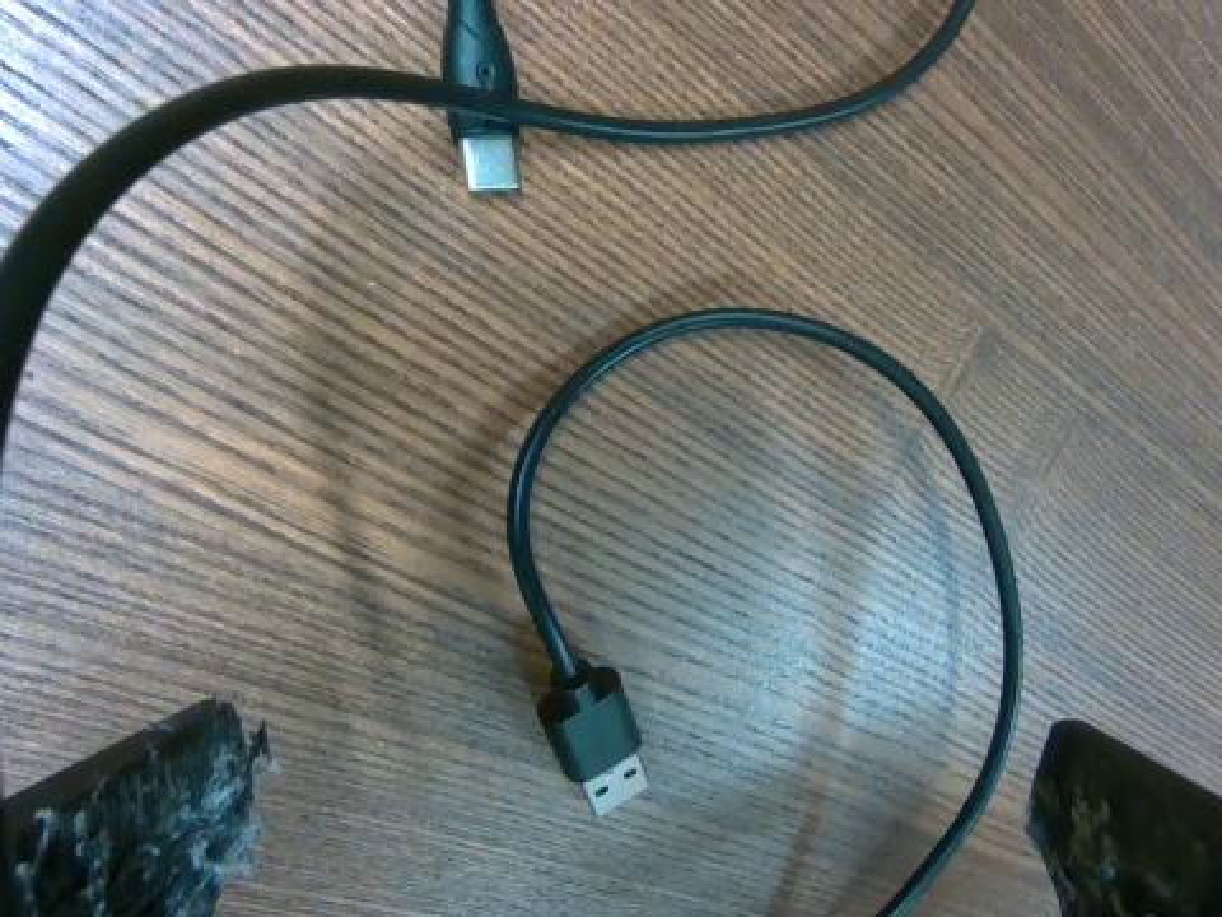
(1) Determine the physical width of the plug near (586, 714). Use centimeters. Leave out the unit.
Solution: 1.4
